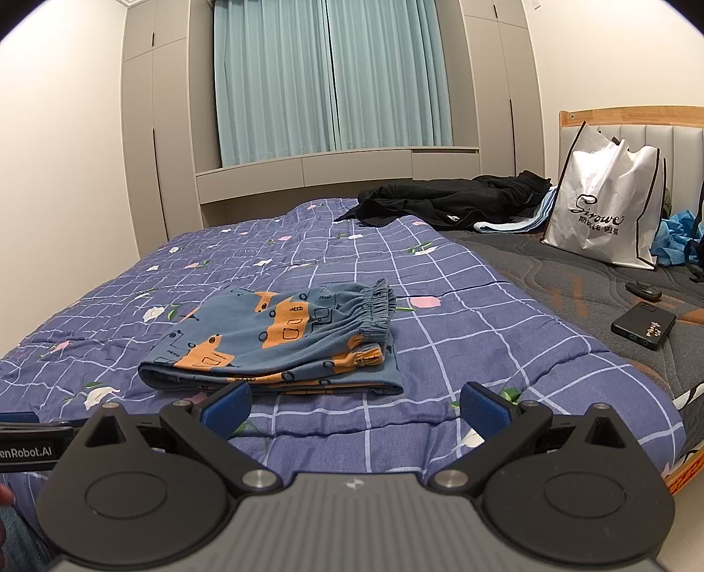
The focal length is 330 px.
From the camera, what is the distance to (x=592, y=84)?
46.24 inches

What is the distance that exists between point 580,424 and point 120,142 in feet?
8.41

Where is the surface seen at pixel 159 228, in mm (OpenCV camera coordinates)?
(-1347, -538, 1897)

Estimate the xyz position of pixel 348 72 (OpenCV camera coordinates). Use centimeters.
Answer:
(-5.6, -177.0, 200.5)

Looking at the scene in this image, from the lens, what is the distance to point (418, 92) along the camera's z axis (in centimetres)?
209.8

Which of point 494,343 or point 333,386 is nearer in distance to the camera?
point 333,386

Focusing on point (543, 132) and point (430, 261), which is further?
point (543, 132)

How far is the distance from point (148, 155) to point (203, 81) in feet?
2.30

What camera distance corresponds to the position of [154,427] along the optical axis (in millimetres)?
74

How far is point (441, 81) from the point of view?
6.768ft

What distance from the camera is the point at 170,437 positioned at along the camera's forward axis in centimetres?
7.5

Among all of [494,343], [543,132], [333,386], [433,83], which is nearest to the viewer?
[333,386]

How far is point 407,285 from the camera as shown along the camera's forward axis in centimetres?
48.4

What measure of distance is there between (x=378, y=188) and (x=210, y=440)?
1.26m

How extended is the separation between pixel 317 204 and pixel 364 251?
80.6 cm

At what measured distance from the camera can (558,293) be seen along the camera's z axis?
48.4 centimetres

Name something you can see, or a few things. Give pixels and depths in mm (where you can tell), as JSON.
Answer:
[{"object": "quilt", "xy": [462, 308], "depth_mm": 381}, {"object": "bare grey mattress", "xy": [572, 282], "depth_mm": 515}, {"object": "wooden headboard", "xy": [634, 115]}, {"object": "small dark case", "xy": [643, 324]}]

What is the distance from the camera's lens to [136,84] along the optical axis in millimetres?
1471
